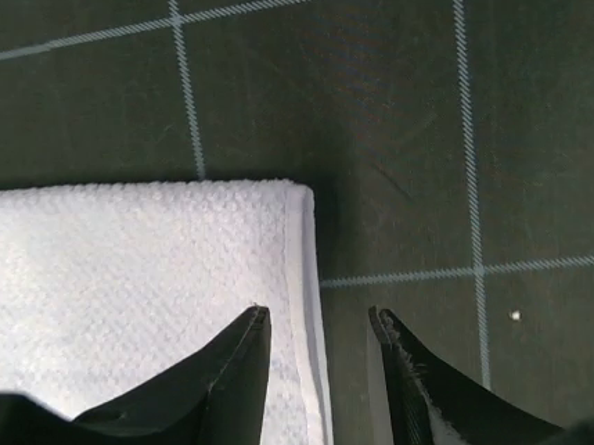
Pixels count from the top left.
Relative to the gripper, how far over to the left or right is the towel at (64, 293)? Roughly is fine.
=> Should be 11 centimeters to the left.
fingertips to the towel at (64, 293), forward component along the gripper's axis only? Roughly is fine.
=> About 6 centimeters, forward only.
